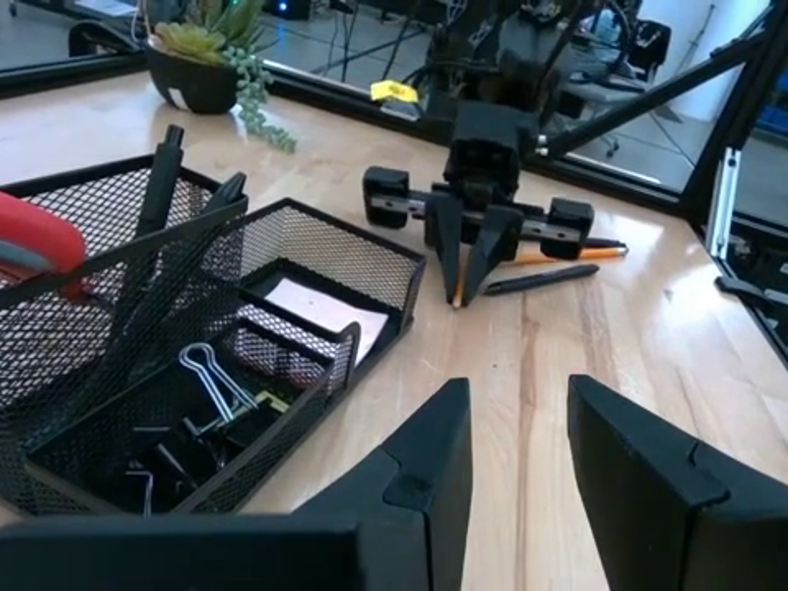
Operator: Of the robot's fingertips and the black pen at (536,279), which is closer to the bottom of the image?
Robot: the robot's fingertips
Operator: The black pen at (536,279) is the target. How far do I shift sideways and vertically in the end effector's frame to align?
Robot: 0.046 m right; 0.075 m down
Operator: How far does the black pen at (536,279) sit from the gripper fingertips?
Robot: 0.327 m
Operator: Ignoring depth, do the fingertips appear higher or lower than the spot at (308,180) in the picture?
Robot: lower
